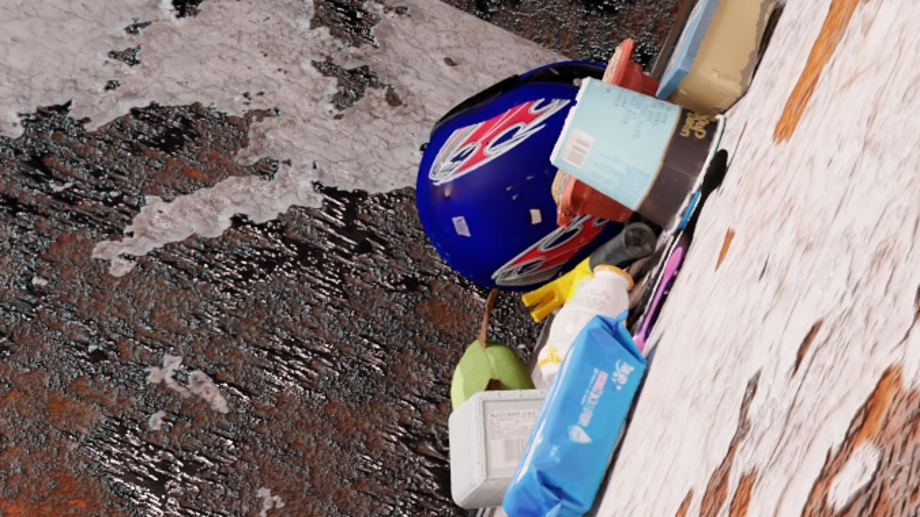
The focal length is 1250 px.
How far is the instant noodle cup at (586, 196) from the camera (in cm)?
117.4
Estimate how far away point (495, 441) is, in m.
1.008
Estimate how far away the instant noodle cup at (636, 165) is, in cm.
103.7
